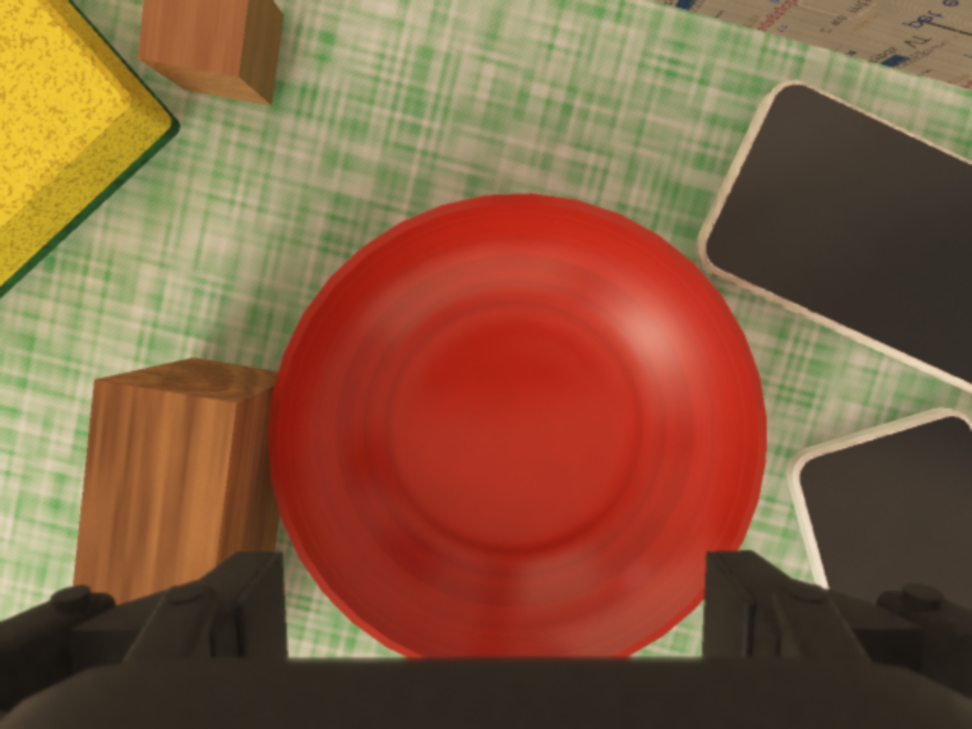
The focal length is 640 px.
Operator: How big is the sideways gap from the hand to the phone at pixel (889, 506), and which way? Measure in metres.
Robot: 0.152 m to the right.
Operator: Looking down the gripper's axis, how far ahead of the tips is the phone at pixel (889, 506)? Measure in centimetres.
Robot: 13.9 cm.
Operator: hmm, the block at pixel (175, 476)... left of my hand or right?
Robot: Left.
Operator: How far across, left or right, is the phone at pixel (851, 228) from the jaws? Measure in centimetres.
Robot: 13.1 cm to the right.
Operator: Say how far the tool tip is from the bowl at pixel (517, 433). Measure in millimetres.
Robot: 142 mm.
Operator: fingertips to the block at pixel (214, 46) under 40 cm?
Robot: Yes.
